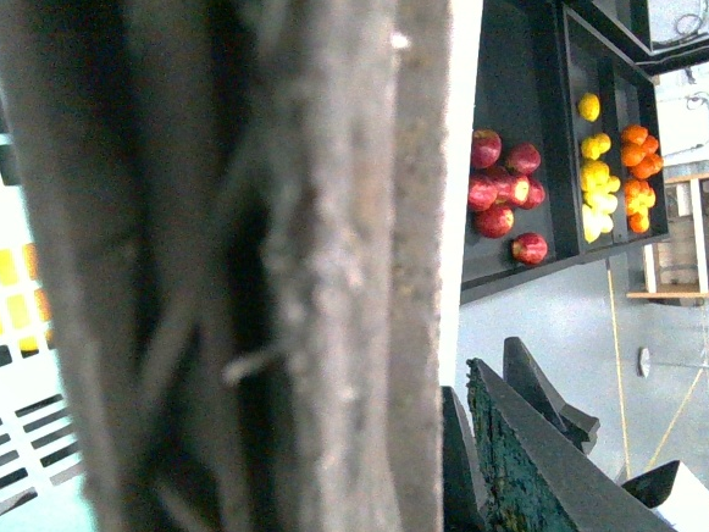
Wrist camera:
The surface at <527, 492> and the surface at <593, 466>: distance? Tell me briefly.
Answer: They're about 1.0 cm apart.
At what distance from the camera does the surface at <527, 492> appear? Tell me briefly.
Answer: Roughly 7.3 cm.
Depth of the surface at <549, 432> from the viewer? Tell me briefly.
Answer: About 7.6 cm from the camera.
Find out if the surface at <519, 400> is farther than 3.7 cm from the camera
Answer: yes
Find the depth of the surface at <504, 466>. Tell me briefly.
Answer: That's 8.0 cm.
What is the distance between the camera and the surface at <503, 384>? Tell me briefly.
Answer: 8.8 cm or so.
How far is the surface at <593, 466> from where the picture was taken? Tell me briefly.
Answer: 7.0 cm from the camera.
